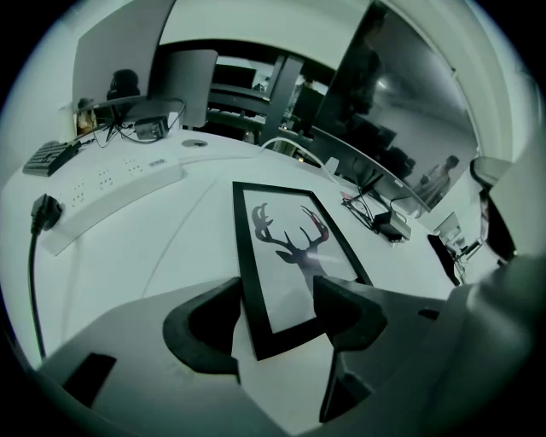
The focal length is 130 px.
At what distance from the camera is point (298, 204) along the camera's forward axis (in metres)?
0.21

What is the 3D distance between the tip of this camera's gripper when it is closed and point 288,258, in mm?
26

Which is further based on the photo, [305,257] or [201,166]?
[201,166]

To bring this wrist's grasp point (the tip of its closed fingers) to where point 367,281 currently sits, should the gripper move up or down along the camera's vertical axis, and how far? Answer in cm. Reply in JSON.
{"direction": "down", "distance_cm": 3.5}

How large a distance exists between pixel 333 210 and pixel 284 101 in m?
0.59

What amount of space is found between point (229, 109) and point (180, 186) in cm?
79.6

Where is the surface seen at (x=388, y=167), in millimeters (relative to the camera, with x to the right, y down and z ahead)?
(294, -128, 256)

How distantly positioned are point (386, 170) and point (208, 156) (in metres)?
0.43

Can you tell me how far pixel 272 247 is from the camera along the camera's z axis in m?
0.14

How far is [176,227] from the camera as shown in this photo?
0.11m

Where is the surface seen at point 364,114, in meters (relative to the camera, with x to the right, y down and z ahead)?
(0.181, -0.206, 0.186)

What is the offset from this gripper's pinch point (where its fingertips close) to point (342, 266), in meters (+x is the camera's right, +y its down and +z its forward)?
(0.078, 0.010, 0.037)

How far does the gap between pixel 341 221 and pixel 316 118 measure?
20.7cm

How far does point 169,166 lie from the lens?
13.7 cm

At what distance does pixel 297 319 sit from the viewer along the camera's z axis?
0.09 metres

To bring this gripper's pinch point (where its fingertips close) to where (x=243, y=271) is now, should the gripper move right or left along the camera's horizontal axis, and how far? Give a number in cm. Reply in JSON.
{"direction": "left", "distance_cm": 3.6}

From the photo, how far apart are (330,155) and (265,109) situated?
435 mm

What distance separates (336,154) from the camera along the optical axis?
362 mm

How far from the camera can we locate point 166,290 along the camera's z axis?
0.07 m

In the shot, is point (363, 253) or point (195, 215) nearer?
point (195, 215)

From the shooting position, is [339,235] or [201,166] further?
[201,166]

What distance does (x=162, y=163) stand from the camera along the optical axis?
134mm

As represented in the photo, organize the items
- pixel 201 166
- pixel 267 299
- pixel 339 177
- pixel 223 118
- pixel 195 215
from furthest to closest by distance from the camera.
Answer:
1. pixel 223 118
2. pixel 339 177
3. pixel 201 166
4. pixel 195 215
5. pixel 267 299

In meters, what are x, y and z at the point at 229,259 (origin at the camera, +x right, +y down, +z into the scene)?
(-0.042, 0.039, 0.114)

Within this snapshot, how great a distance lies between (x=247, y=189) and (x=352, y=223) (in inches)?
8.23

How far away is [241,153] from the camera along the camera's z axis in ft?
0.99

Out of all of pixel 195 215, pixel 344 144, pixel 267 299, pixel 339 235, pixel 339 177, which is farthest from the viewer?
pixel 339 177
